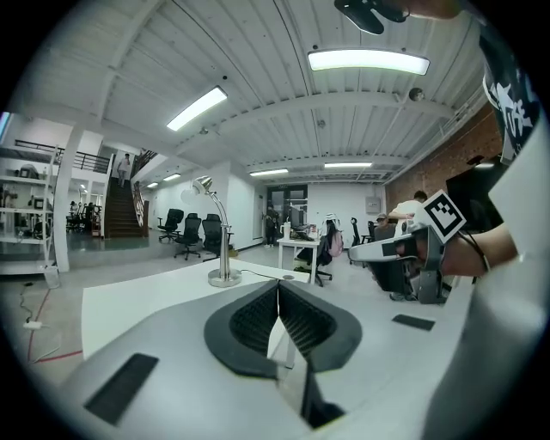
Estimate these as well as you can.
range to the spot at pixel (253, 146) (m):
2.9
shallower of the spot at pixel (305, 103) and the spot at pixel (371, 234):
spot at pixel (305, 103)
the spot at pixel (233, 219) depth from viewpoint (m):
3.7
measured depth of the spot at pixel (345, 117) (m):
1.8
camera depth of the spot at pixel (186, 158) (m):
3.0
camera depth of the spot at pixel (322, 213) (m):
4.8
